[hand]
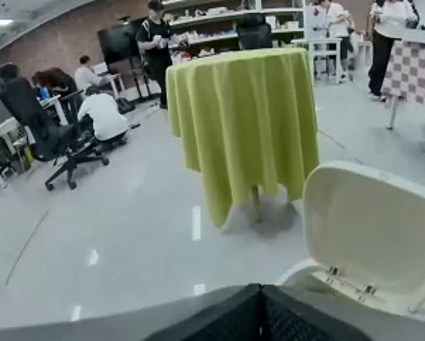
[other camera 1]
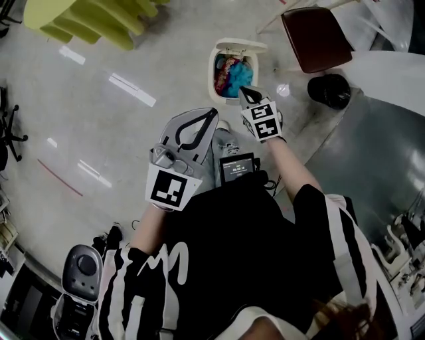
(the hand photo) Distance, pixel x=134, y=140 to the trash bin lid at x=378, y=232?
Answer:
2.624 m
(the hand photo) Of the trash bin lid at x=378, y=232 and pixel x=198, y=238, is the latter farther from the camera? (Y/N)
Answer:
Y
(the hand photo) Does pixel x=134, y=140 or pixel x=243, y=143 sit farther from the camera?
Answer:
Pixel x=134, y=140
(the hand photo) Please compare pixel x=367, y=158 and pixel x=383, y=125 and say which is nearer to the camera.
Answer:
Pixel x=367, y=158
